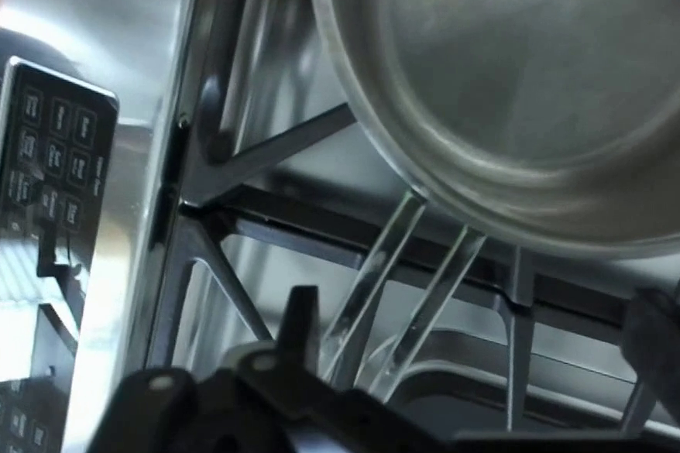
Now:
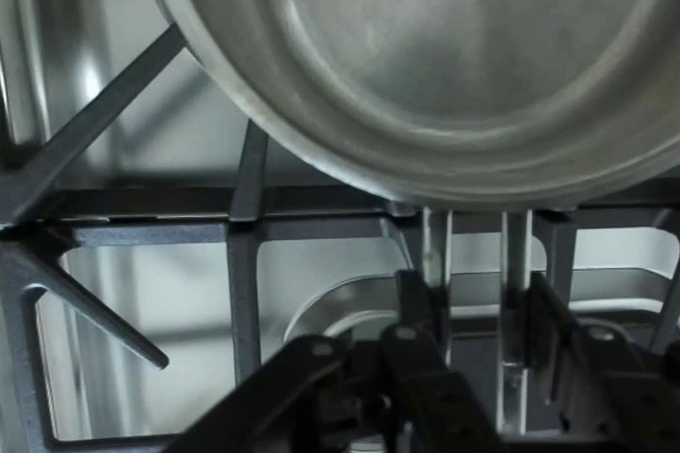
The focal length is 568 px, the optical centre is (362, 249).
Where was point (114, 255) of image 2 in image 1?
[256, 245]
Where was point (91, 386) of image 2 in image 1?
[199, 342]
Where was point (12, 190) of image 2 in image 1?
[209, 179]
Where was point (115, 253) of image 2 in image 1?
[257, 244]
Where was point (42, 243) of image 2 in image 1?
[211, 223]
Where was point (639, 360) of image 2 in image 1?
on the gripper
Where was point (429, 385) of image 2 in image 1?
on the gripper
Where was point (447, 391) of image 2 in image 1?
on the gripper
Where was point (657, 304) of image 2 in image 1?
out of view
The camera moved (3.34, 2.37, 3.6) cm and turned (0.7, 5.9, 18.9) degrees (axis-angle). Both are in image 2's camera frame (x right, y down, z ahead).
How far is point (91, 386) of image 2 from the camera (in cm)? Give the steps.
Match in image 1: (199, 342)
Lens distortion: small
With the camera's turn undone = (199, 342) rotated by (-0.7, -5.9, -18.9) degrees = (176, 411)
Disparity in x = 176 - 91 = 85 px
Pixels from centre = 176 - 362 = -186 px
Depth = (focal length * move right - pixels from centre * move ahead) / disparity = (568 * 3.34 - (-186) * 3.6) / 85 = (1897.12 - (-669.6)) / 85 = 2566.72 / 85 = 30.2 cm
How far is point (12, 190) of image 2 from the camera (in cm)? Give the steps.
Match in image 1: (209, 179)
Lens distortion: small
With the camera's turn undone = (209, 179) rotated by (-0.7, -5.9, -18.9) degrees = (131, 248)
Disparity in x = 131 - 12 = 119 px
Pixels from centre = 131 - 362 = -231 px
Depth = (focal length * move right - pixels from centre * move ahead) / disparity = (568 * 3.34 - (-231) * 3.6) / 119 = (1897.12 - (-831.6)) / 119 = 2728.72 / 119 = 22.9 cm
